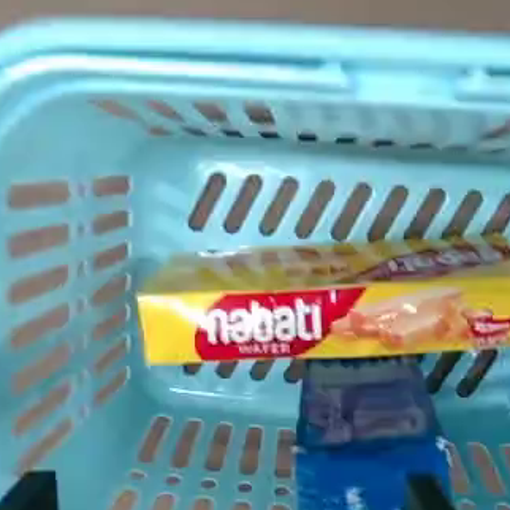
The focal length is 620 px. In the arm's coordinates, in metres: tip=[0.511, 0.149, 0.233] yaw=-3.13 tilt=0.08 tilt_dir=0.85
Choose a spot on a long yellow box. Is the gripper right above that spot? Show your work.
Long yellow box: pixel (352, 317)
Where the gripper would land: (269, 339)
Gap right in the image: about 0.038 m
Gap up in the image: about 0.012 m
Image right, in the arm's axes = (cos(yaw), sin(yaw)) = (cos(-3.13), sin(-3.13)) = (-1.000, -0.012)
Image up, in the arm's axes = (-sin(yaw), cos(yaw)) = (0.012, -1.000)
Move = gap right * image right + gap up * image up = 0.038 * (-1.000, -0.012) + 0.012 * (0.012, -1.000) = (-0.038, -0.012) m
Target = tip + move = (0.511, 0.149) + (-0.038, -0.012) = (0.473, 0.137) m
Length of the move = sqrt((-0.038)^2 + (-0.012)^2) = 0.040 m
Lined up (within 0.02 m)? 0.040 >= 0.02, so no
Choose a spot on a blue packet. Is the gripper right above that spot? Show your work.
Blue packet: pixel (368, 506)
Where the gripper would land: (269, 339)
Gap right in the image: about 0.040 m
Gap up in the image: about -0.038 m
Image right, in the arm's axes = (cos(yaw), sin(yaw)) = (cos(-3.13), sin(-3.13)) = (-1.000, -0.012)
Image up, in the arm's axes = (-sin(yaw), cos(yaw)) = (0.012, -1.000)
Move = gap right * image right + gap up * image up = 0.040 * (-1.000, -0.012) + (-0.038) * (0.012, -1.000) = (-0.040, 0.038) m
Target = tip + move = (0.511, 0.149) + (-0.040, 0.038) = (0.471, 0.187) m
Length of the move = sqrt((-0.040)^2 + 0.038^2) = 0.055 m
Lined up (within 0.02 m)? 0.055 >= 0.02, so no
